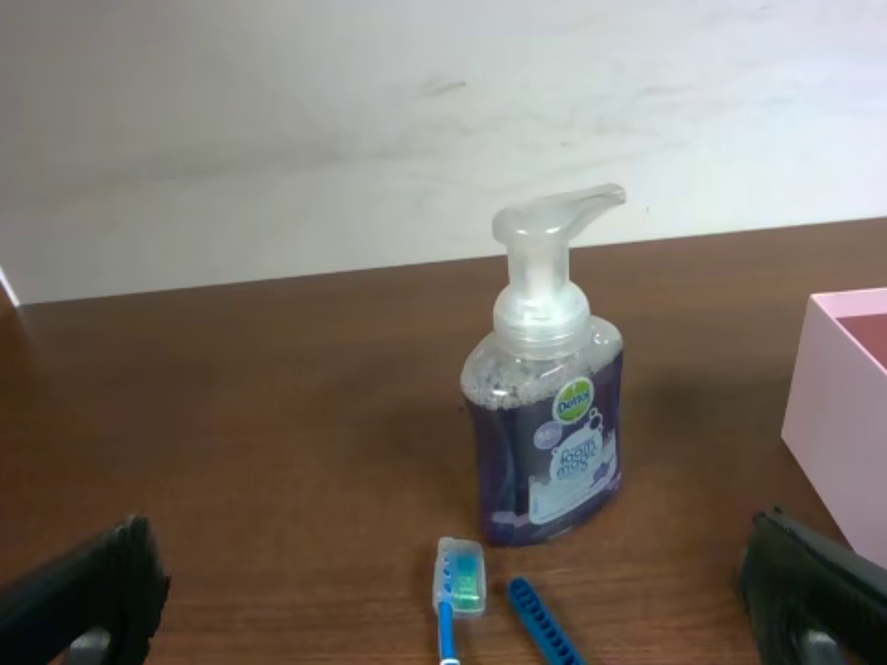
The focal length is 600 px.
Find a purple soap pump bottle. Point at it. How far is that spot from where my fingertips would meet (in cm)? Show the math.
Where the fingertips would meet: at (450, 546), depth ≈ 9.5 cm
Purple soap pump bottle: at (542, 368), depth ≈ 25.6 cm
Forward = object depth - fingertip depth = 25.6 - 9.5 = 16.1 cm
Right of the fingertips ≈ 3.7 cm
Down from the fingertips ≈ -1.9 cm
Total distance = √(forward² + right² + down²) = √(16.1² + 3.7² + (-1.9)²) = 16.6 cm
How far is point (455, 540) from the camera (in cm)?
30.8
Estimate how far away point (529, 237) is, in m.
0.241
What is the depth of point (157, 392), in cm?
48.2
